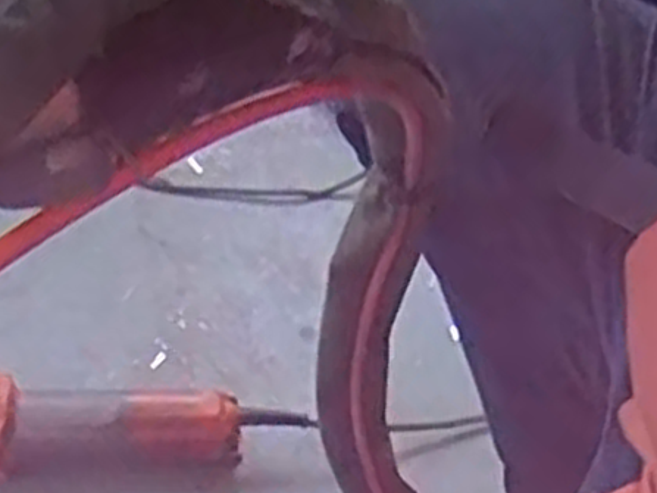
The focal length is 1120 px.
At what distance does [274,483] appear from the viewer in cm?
92.7

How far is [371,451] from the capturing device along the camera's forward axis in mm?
738

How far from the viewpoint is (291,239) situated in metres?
1.109

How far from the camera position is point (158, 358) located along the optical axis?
3.346 feet

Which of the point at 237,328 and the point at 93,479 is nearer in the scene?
the point at 93,479

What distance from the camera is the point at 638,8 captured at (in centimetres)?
57.6

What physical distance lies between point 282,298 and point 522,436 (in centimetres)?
34.7

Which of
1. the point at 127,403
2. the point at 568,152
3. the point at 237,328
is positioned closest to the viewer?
the point at 568,152

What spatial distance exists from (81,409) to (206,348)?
0.156m

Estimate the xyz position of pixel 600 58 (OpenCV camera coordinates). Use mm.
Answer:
(136, -94, 571)

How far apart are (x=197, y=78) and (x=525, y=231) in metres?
0.305

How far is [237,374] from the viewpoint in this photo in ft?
3.340

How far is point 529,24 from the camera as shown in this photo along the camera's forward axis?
589 millimetres

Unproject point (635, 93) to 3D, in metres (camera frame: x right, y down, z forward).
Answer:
(0.150, -0.075, 0.557)

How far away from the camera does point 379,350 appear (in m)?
0.727

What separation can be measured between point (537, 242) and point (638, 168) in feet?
0.211

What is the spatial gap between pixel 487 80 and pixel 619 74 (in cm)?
6.6

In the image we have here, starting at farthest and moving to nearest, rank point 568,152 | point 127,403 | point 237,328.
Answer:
point 237,328, point 127,403, point 568,152

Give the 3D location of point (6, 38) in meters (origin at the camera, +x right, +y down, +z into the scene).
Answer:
(-0.069, -0.045, 0.239)

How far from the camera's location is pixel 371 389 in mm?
740

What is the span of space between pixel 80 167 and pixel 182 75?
0.040 m

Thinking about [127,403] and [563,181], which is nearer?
[563,181]

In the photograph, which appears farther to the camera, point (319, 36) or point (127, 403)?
point (127, 403)
